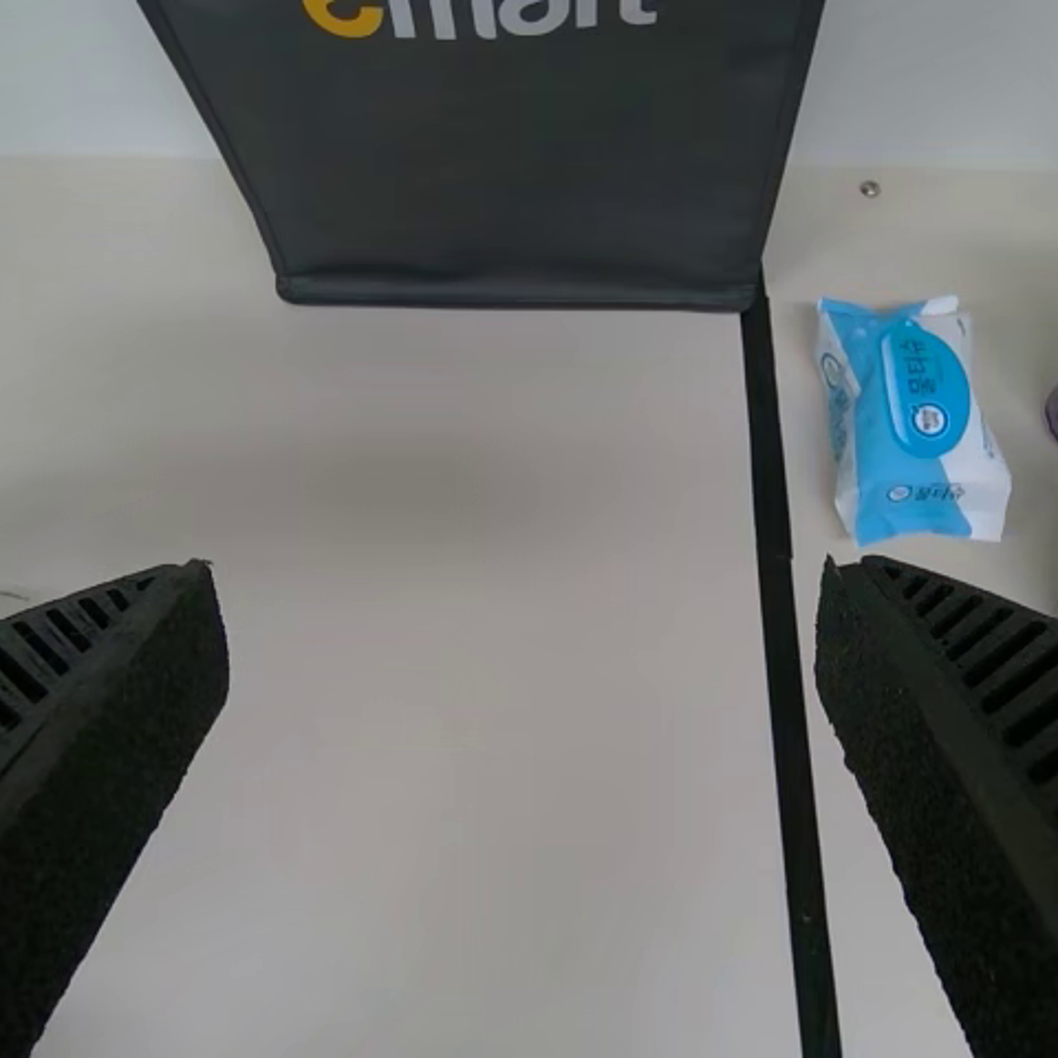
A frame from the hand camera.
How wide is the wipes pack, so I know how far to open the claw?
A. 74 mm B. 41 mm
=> A.
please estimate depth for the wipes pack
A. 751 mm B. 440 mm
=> B.
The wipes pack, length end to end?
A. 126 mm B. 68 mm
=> A.
